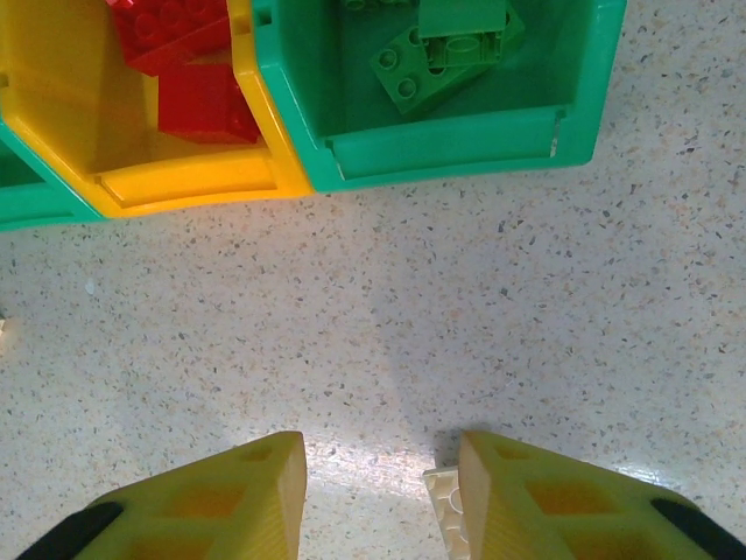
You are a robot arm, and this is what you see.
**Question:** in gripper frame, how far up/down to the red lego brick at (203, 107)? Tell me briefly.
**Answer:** You'd move 2.0 inches up.

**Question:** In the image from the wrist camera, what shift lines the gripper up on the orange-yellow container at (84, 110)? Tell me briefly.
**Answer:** Jog 5.8 inches to the left and 2.0 inches up.

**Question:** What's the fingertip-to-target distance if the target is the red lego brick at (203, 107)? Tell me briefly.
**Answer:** Distance is 7.6 inches.

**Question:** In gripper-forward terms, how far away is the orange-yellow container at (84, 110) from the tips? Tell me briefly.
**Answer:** Close to 6.8 inches.

